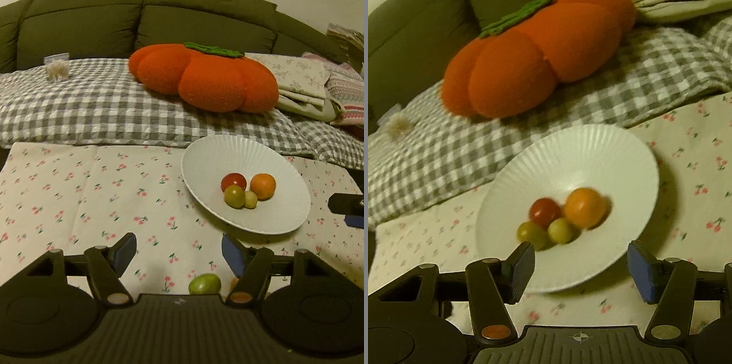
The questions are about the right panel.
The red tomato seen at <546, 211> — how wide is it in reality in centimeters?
3.2

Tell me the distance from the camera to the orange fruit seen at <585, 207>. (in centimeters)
28.1

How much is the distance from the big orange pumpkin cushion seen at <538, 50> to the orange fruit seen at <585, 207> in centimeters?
21.7

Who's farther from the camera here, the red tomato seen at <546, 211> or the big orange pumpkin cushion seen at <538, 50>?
big orange pumpkin cushion

